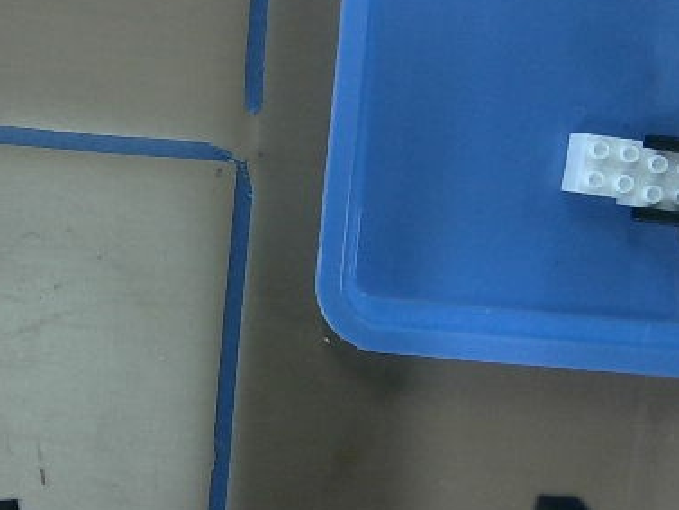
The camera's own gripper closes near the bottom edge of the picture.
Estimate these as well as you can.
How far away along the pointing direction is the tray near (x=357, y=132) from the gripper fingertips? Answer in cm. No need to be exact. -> 29 cm
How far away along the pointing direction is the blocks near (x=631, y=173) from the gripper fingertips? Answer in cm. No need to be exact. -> 30 cm
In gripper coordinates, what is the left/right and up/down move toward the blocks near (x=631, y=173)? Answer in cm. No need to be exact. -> 21 cm right, 4 cm up
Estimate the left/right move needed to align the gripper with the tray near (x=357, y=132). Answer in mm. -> 59 mm right
